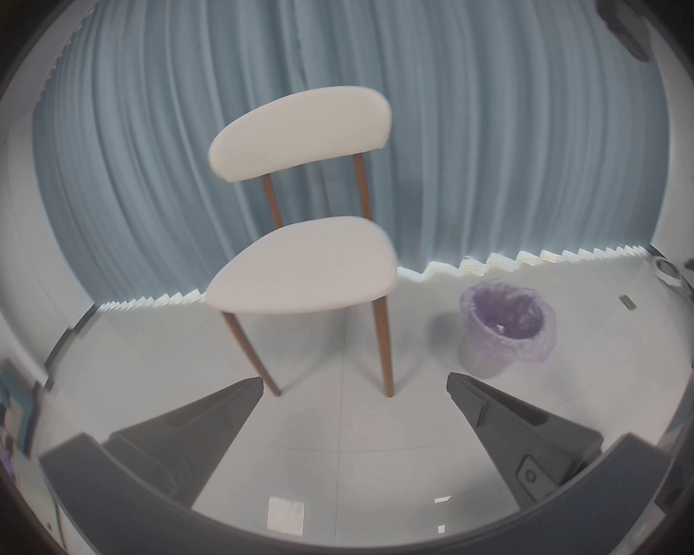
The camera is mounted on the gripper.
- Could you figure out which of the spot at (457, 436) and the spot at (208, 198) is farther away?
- The spot at (208, 198).
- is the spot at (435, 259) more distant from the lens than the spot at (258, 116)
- Yes.
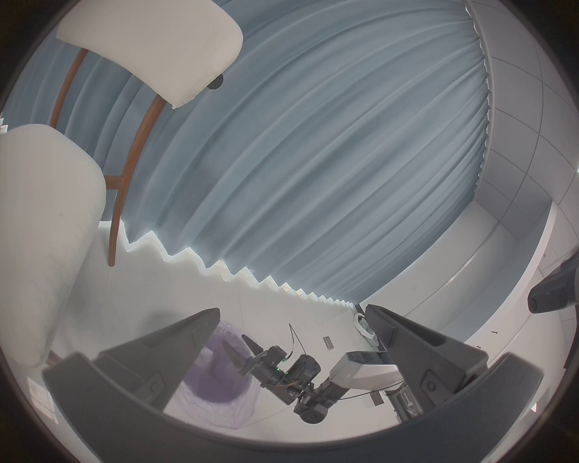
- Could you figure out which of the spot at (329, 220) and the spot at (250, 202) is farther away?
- The spot at (329, 220).
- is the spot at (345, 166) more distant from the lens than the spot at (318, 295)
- No.
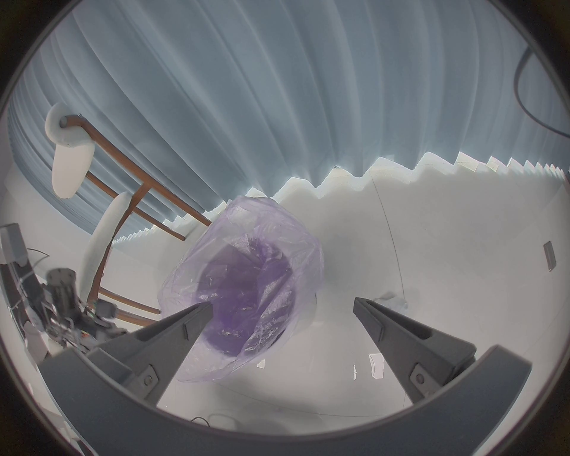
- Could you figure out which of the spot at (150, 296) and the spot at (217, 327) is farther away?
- The spot at (150, 296).
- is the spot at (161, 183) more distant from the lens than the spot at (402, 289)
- Yes.
